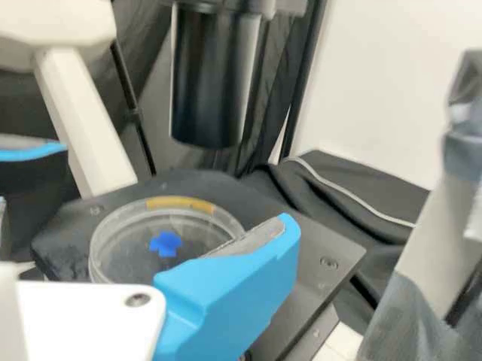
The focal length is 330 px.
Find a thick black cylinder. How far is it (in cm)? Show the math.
Position in the image: (215, 43)
Edges: (172, 75), (250, 83)
Span in the image = sqrt((250 - 172)^2 + (83 - 75)^2) = 78 px
True span: about 4.3 cm
Distance = focal length * true span / span in the image = 330 * 4.3 / 78 = 18.2 cm
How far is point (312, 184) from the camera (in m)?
0.75
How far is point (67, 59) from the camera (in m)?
0.31
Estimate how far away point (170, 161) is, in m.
1.04
